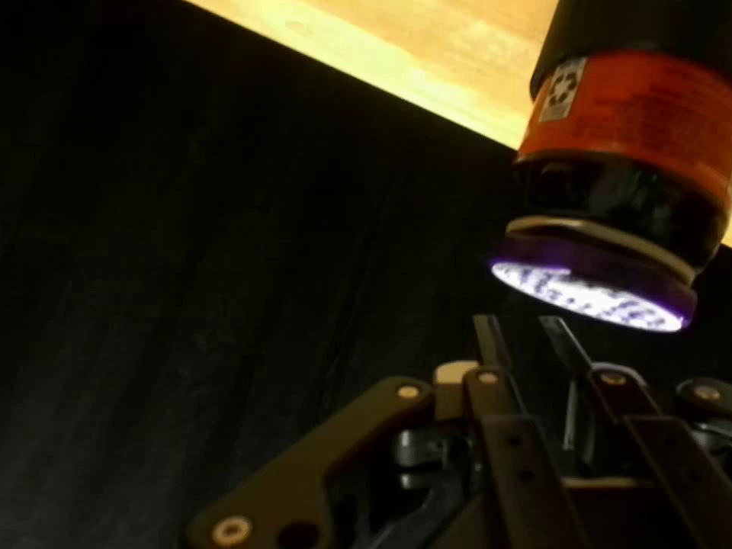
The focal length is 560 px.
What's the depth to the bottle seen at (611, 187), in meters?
Depth: 0.153 m.

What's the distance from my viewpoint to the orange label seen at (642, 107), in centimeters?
It's roughly 15.4 cm from the lens.

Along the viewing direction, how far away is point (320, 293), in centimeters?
Depth: 65.2 cm.

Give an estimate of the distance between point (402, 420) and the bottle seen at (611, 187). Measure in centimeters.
I get 9.2 cm.

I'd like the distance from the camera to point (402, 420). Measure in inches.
Somewhere near 4.4 in.

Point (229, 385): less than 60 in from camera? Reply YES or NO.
YES.

